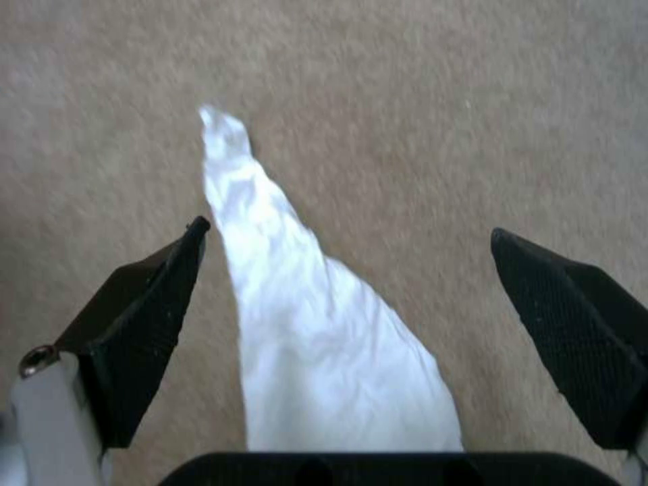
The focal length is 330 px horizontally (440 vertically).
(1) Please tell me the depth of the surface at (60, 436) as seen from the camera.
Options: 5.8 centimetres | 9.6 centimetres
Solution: 5.8 centimetres
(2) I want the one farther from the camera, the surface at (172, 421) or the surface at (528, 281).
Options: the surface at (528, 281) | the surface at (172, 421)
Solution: the surface at (172, 421)
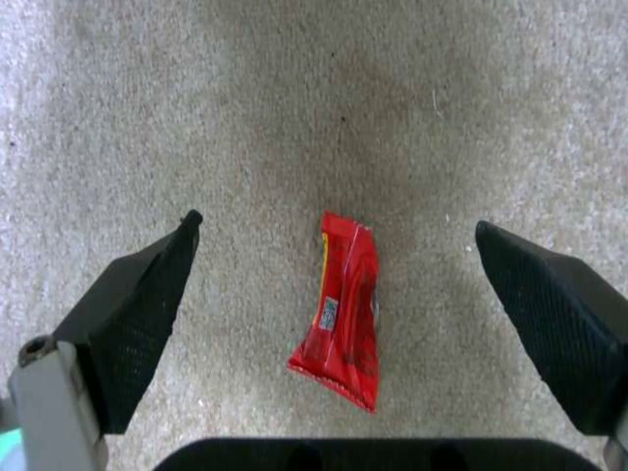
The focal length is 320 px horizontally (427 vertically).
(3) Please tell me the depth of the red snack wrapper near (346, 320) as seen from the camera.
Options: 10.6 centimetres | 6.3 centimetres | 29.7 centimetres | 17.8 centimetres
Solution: 17.8 centimetres
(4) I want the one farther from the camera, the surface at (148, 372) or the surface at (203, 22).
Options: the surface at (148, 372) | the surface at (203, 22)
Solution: the surface at (203, 22)
